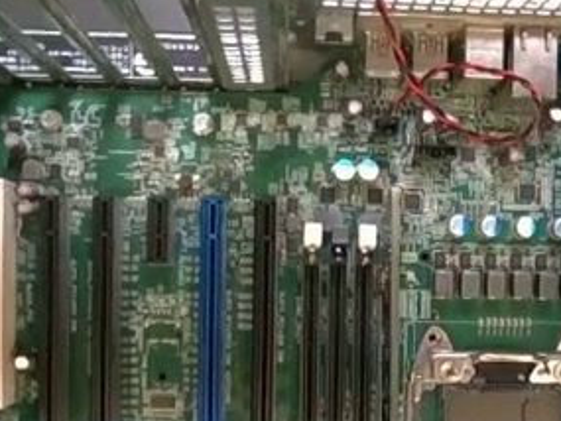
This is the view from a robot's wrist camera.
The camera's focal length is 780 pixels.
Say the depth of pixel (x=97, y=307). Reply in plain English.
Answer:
Pixel (x=97, y=307) has a depth from the camera of 0.302 m.
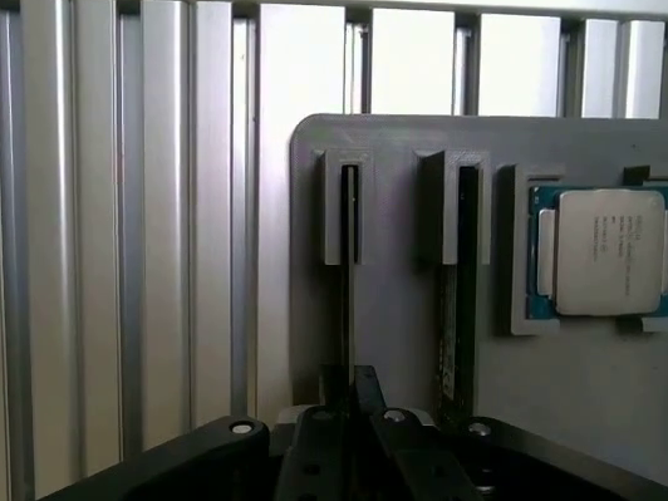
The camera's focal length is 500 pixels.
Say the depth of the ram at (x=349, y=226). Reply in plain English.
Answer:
The ram at (x=349, y=226) has a depth from the camera of 0.145 m.
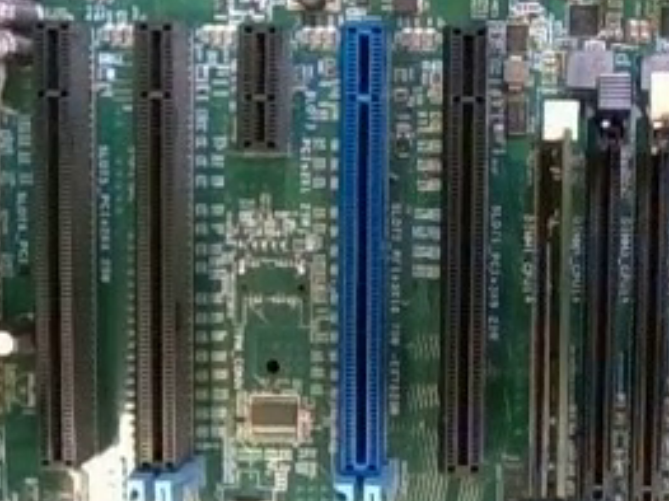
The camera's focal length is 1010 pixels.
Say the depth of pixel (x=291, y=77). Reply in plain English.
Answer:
Pixel (x=291, y=77) has a depth from the camera of 0.210 m.
